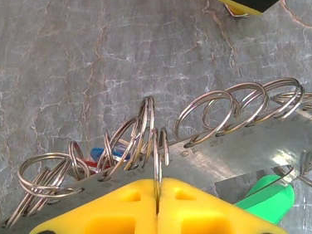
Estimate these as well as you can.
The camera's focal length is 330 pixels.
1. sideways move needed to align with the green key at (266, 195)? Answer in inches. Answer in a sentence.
The arm's lateral step to align the jaws with the green key at (266, 195) is 2.4 in to the right.
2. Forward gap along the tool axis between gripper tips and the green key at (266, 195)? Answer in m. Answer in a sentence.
Moving straight along its axis, the tool tip reaches the level of the green key at (266, 195) after 0.065 m.
